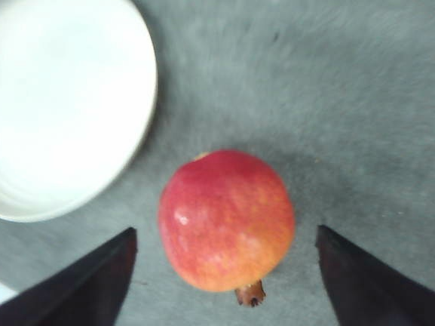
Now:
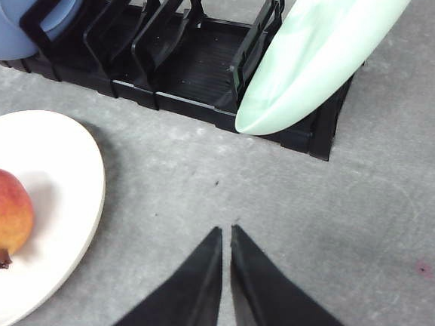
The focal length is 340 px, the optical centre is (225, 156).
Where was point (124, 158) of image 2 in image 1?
[165, 26]
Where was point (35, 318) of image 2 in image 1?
[114, 190]
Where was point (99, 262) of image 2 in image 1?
[164, 134]
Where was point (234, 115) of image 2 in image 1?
out of view
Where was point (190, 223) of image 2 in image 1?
[252, 84]
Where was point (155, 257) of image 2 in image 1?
[221, 122]
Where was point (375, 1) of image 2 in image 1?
out of view
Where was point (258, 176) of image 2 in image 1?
[324, 23]
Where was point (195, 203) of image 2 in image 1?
[255, 62]
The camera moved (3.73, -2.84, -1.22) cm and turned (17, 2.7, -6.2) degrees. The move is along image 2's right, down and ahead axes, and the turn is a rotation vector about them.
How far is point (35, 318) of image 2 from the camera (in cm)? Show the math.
In image 1: (114, 190)
Lens distortion: small
Without the rotation = (114, 190) rotated by (-17, -2.7, 6.2) degrees = (78, 285)
Disparity in x = 78 - 35 = 43 px
Pixels from centre = 78 - 225 = -147 px
Depth = (focal length · move right - pixels from centre · move ahead) / disparity = (340 · 3.73 - (-147) · (-1.22)) / 43 = (1268.2 - 179.34) / 43 = 1088.86 / 43 = 25.3 cm
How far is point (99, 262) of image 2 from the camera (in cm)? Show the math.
In image 1: (164, 134)
Lens distortion: small
Without the rotation = (164, 134) rotated by (-17, -2.7, 6.2) degrees = (143, 229)
Disparity in x = 143 - 99 = 44 px
Pixels from centre = 143 - 225 = -82 px
Depth = (focal length · move right - pixels from centre · move ahead) / disparity = (340 · 3.73 - (-82) · (-1.22)) / 44 = (1268.2 - 100.04) / 44 = 1168.16 / 44 = 26.5 cm
